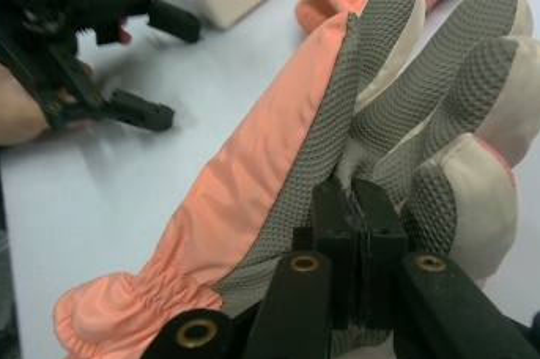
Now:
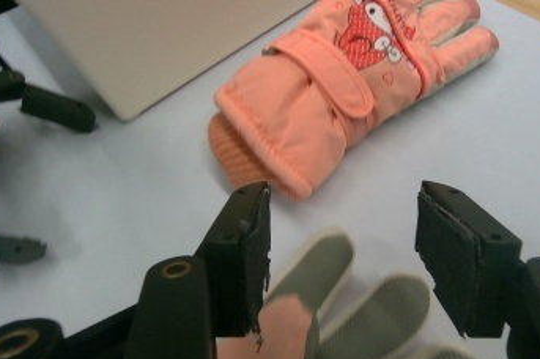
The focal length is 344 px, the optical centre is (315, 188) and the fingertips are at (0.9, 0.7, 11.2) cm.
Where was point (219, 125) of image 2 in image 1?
[305, 3]
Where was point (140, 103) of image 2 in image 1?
[236, 11]
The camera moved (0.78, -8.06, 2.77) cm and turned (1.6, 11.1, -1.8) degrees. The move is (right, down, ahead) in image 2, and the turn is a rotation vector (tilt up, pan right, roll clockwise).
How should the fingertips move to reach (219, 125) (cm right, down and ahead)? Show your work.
In image 1: (305, 3)
Lens distortion: small
Corrected for the turn = (305, 3) rotated by (-1.6, -11.1, 1.8) degrees = (244, 10)
Parallax in y = 10 - 125 = -115 px
Pixels from centre = 10 - 188 = -178 px
Depth = (focal length × move down - pixels from centre × move ahead) / parallax = (344 × (-8.06) - (-178) × 2.77) / (-115) = (-2772.64 - (-493.06)) / (-115) = -2279.58 / (-115) = 19.8 cm
Right of the camera = (x - centre x) × depth / focal length = (219 - 315) × 19.8 / 344 = -5.5 cm
Down from the camera = (y - centre y) × depth / focal length = (125 - 188) × 19.8 / 344 = -3.6 cm
Offset = (right, down, depth) - fingertips = (-5.5, -3.6, 19.8) - (0.9, 0.7, 11.2) = (-6.4, -4.3, 8.6) cm
If I closed now, would that point be between the fingertips? no
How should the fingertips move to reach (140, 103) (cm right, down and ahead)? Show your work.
In image 1: (236, 11)
Lens distortion: small
Corrected for the turn = (236, 11) rotated by (-1.6, -11.1, 1.8) degrees = (169, 8)
Parallax in y = 8 - 103 = -95 px
Pixels from centre = 8 - 188 = -180 px
Depth = (focal length × move down - pixels from centre × move ahead) / parallax = (344 × (-8.06) - (-180) × 2.77) / (-95) = (-2772.64 - (-498.6)) / (-95) = -2274.04 / (-95) = 23.9 cm
Right of the camera ≈ -12.3 cm
Down from the camera ≈ -6.0 cm
Offset = (right, down, depth) - fingertips = (-12.3, -6.0, 23.9) - (0.9, 0.7, 11.2) = (-13.2, -6.7, 12.7) cm
If I closed now, would that point be between the fingertips? no
